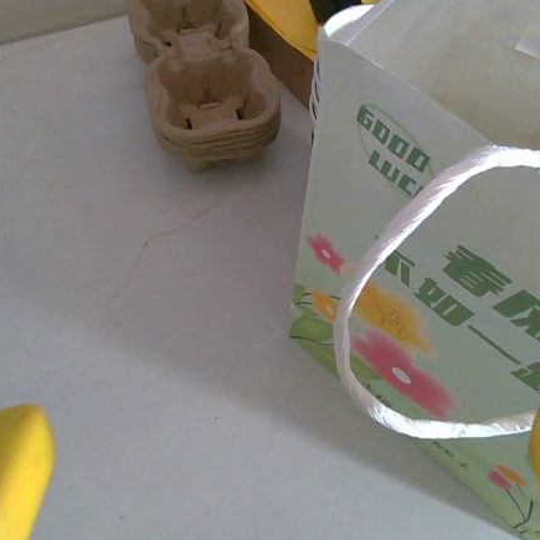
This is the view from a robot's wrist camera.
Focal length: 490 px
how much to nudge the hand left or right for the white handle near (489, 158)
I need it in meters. right: 0.04 m
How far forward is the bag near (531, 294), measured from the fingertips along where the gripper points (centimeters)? around 6 cm
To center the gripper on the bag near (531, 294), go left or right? right
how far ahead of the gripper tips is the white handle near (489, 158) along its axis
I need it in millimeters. around 25 mm
